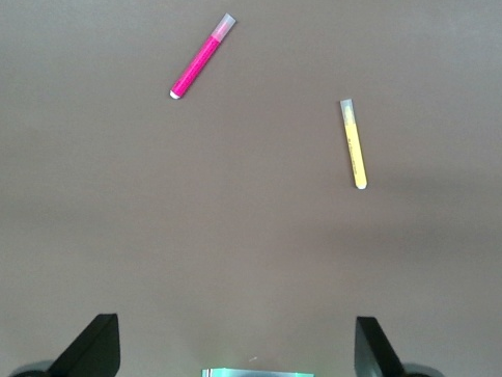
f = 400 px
### What translation of the gripper, in its own frame, lands the fingertips on the magenta-pink pen seen at x=208, y=48, in centimeters? Leave out the unit. Use signs: + is left and up and forward.
[6, 19, 40]

### how much further does the gripper need to advance to be level with the yellow pen seen at x=346, y=105
Measure in centimeters. Leave out the unit.
42

### Based on this wrist cam shot, is the yellow pen seen at x=346, y=105 left of where the TCP is now?
Nope

### As the gripper's camera sees it, which way, up or down, to aim at the yellow pen seen at x=346, y=105?
up

